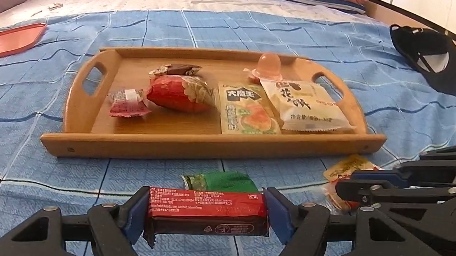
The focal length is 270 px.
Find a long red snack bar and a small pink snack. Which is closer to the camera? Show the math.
Long red snack bar: at (174, 211), depth: about 12.8 cm
Small pink snack: at (128, 102), depth: about 27.2 cm
Comparison: 12.8 < 27.2
Closer to the camera: long red snack bar
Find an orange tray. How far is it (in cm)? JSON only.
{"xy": [0, 44], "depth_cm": 50.9}
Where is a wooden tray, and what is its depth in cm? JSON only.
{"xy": [89, 110], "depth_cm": 27.5}
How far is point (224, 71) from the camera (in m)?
0.403
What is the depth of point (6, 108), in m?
0.288
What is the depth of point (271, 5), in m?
1.051
